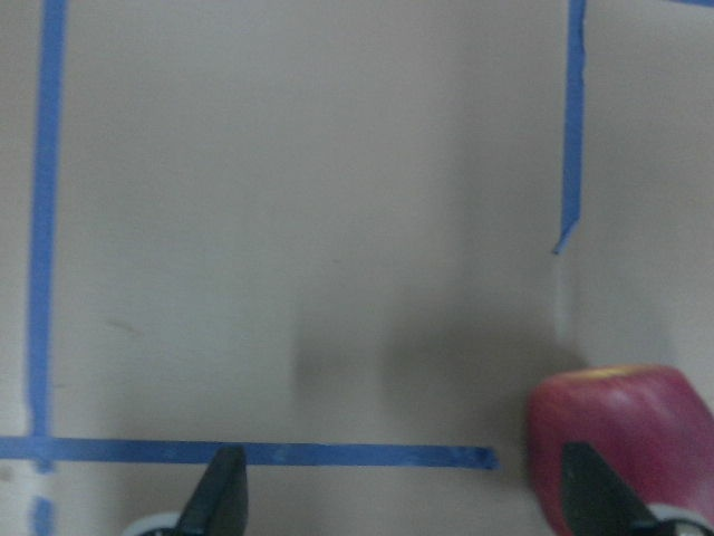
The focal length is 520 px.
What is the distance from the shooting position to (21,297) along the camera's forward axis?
22.4cm

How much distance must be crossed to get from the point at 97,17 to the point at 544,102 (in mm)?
211

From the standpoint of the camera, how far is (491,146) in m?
0.250

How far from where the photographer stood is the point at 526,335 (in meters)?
0.251

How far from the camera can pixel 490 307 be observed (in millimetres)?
249

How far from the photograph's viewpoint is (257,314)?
0.775ft

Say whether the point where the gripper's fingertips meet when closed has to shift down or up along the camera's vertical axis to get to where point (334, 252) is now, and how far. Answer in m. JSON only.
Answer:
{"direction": "up", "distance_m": 0.065}

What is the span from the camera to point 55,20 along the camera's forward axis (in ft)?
0.745

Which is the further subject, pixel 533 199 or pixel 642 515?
pixel 533 199

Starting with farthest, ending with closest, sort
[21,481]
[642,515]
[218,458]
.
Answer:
1. [21,481]
2. [218,458]
3. [642,515]

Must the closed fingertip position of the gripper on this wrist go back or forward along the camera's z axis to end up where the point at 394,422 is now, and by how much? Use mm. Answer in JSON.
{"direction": "forward", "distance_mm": 82}

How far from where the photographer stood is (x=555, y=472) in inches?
9.19

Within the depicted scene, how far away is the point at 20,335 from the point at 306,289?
125 mm

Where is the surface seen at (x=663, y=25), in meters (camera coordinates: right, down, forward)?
(0.155, -0.125, 0.263)

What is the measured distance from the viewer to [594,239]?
0.841 ft

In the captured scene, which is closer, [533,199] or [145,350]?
[145,350]

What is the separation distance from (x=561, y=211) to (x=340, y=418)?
14.6 cm

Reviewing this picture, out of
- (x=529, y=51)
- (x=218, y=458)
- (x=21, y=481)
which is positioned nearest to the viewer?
(x=218, y=458)

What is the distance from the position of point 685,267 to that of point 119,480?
0.289m

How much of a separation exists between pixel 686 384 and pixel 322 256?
0.532ft

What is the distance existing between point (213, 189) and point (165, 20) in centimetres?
7.9

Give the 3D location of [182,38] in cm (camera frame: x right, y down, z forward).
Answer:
(-8.0, -10.5, 23.4)

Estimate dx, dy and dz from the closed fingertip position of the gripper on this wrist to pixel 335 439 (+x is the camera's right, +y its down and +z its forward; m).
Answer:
(-0.024, 0.021, 0.079)

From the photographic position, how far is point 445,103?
248mm

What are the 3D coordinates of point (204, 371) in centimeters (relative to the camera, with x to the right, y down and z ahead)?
(-7.0, 4.6, 23.3)

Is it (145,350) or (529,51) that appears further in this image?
(529,51)

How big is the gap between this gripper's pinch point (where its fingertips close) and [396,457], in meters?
0.088
